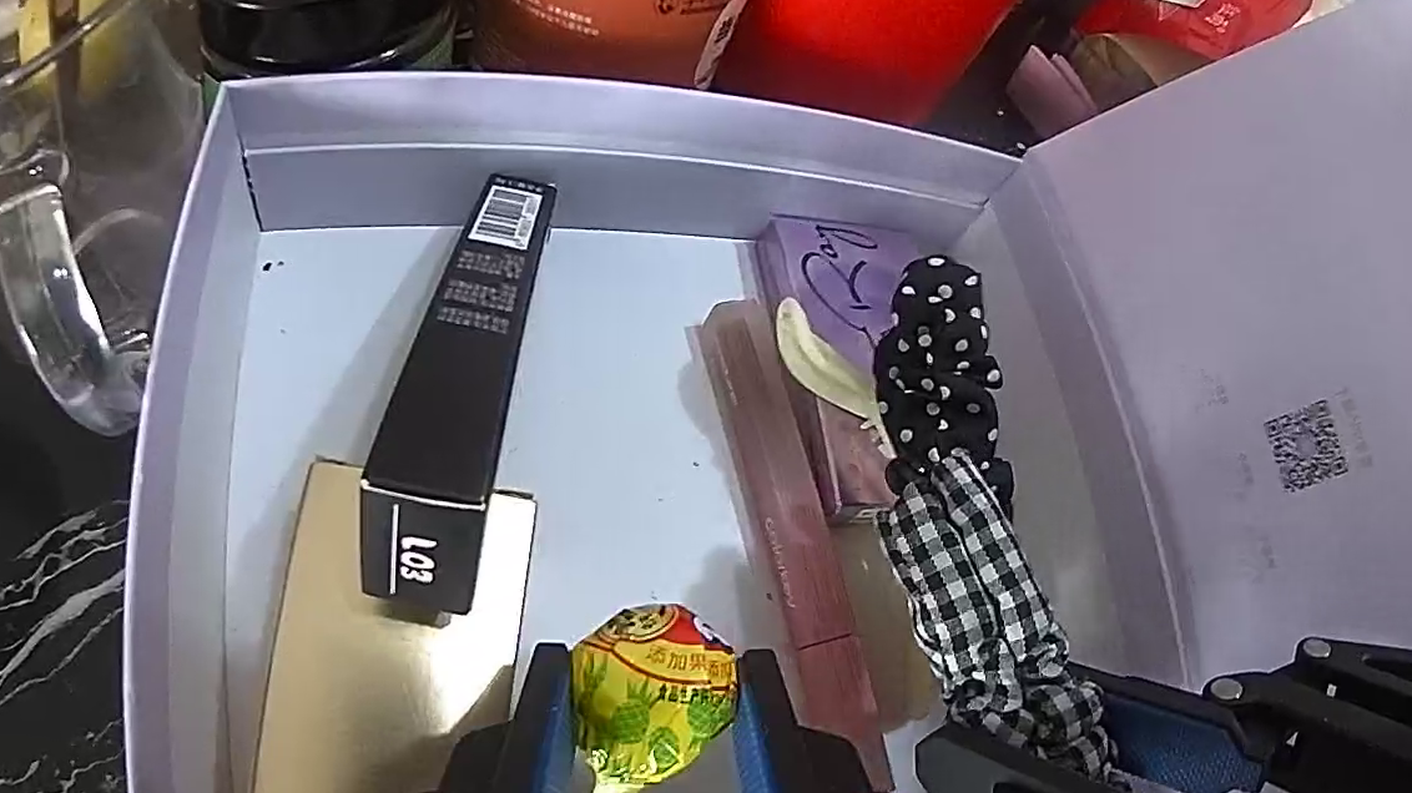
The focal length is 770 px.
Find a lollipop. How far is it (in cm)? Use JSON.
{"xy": [657, 693], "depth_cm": 10.4}
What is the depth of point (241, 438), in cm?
16.6
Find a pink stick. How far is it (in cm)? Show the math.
Location: (776, 475)
Opposite edges: (753, 559), (834, 537)
Apparent size = sqrt((834 - 753)^2 + (559 - 537)^2) = 84 px
Real size: about 2.1 cm
Depth = focal length * real size / apparent size = 770 * 2.1 / 84 = 19.2 cm
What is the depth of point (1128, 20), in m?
0.24
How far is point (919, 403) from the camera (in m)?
0.16
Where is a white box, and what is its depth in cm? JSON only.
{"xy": [190, 326], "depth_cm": 13.3}
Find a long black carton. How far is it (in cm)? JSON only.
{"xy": [464, 363], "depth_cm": 12.3}
